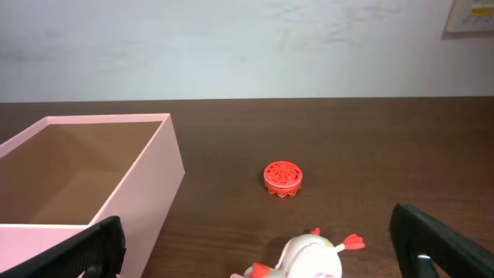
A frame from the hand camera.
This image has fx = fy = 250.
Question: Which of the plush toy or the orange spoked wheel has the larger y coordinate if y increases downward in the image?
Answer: the plush toy

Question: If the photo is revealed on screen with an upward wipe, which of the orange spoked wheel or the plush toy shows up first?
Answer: the plush toy

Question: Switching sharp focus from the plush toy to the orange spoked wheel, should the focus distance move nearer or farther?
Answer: farther

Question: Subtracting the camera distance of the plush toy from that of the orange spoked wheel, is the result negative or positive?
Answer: positive

